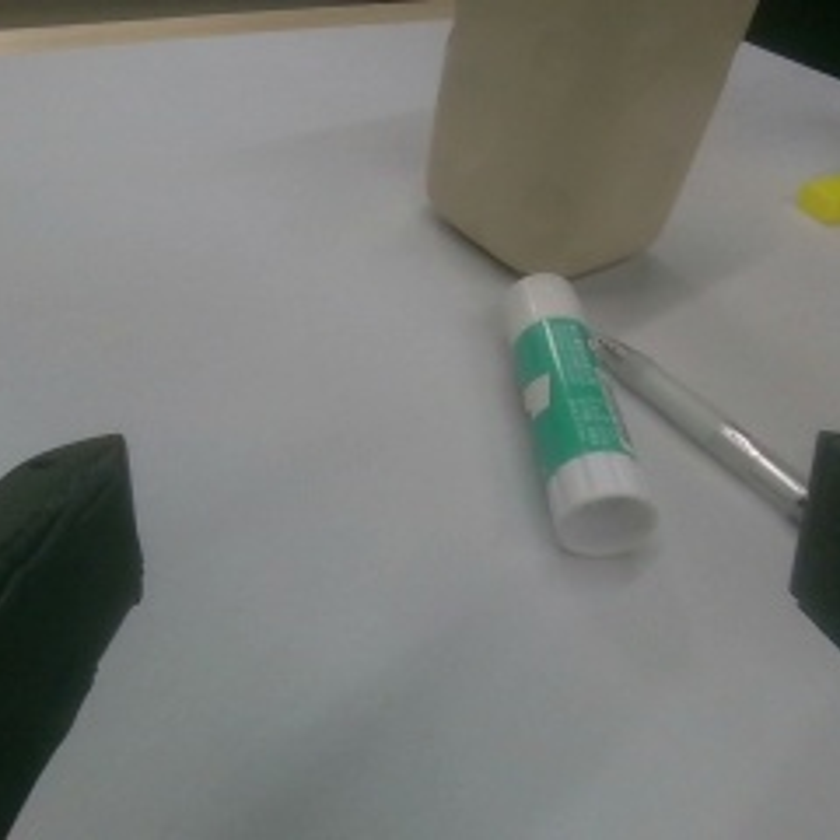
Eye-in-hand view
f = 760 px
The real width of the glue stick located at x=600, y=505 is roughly 22 millimeters.
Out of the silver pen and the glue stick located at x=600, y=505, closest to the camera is the glue stick.
